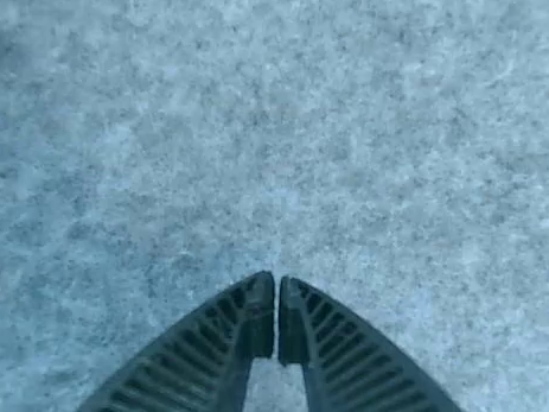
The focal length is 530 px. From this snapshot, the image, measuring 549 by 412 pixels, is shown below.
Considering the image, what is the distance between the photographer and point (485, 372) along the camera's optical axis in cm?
13.0

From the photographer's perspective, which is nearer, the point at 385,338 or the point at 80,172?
the point at 385,338

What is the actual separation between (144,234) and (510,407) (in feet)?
0.329

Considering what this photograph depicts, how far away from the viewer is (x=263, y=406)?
0.437ft

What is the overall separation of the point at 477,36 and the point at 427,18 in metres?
0.014

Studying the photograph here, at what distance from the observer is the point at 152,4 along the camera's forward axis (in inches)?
5.76

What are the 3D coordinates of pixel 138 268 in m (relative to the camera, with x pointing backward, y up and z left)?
(-0.140, -0.016, 0.034)

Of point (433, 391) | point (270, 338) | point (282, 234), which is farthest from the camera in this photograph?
point (282, 234)

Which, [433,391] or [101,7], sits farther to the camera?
[101,7]

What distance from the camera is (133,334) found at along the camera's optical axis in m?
0.138

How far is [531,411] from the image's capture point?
12.8 cm

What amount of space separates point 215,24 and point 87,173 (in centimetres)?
5.2

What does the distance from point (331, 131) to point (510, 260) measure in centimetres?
5.6

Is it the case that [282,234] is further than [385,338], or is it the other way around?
[282,234]

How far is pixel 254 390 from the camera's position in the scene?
13.4 centimetres

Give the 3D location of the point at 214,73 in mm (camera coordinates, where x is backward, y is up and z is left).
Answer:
(-143, 35, 16)

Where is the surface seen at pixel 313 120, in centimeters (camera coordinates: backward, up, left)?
(-14.0, 2.3, -1.0)

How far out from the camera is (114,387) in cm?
8.9

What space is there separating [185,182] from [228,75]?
3.1 centimetres

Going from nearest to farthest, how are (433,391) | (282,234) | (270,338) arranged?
1. (433,391)
2. (270,338)
3. (282,234)

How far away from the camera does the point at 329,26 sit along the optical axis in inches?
5.55

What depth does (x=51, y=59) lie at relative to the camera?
148 mm

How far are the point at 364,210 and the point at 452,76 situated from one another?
0.140 feet
